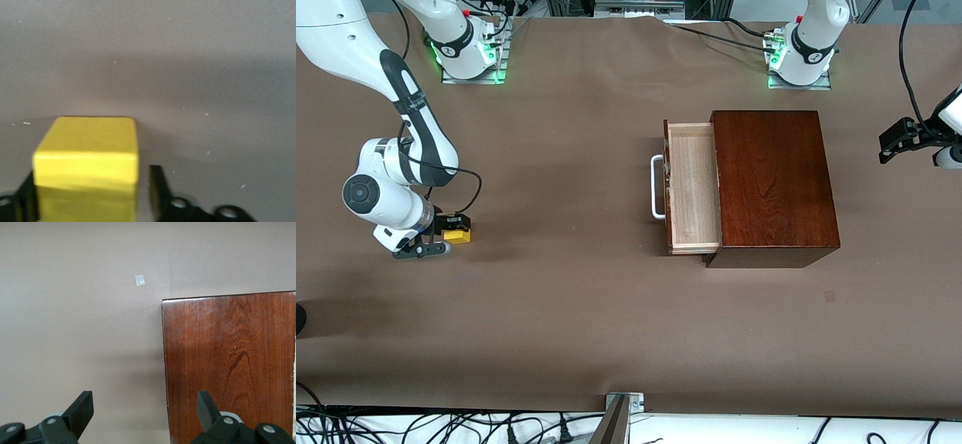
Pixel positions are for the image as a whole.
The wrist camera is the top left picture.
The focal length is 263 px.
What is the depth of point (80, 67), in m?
0.16
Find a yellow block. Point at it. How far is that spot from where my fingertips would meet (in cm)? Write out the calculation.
Where the fingertips would meet: at (100, 178), depth ≈ 16.4 cm
Yellow block: at (87, 171), depth ≈ 12.1 cm
Forward = object depth - fingertip depth = 12.1 - 16.4 = -4.3 cm
Right of the fingertips ≈ -0.3 cm
Down from the fingertips ≈ -1.9 cm
Total distance = sqrt(forward^2 + right^2 + down^2) = sqrt((-4.3)^2 + (-0.3)^2 + (-1.9)^2) = 4.7 cm
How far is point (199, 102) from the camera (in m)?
0.16
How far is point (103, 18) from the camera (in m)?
0.15
